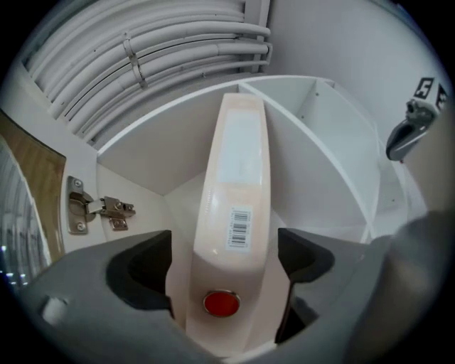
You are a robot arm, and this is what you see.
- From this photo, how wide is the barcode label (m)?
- 0.017 meters
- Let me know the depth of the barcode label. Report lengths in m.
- 0.077 meters
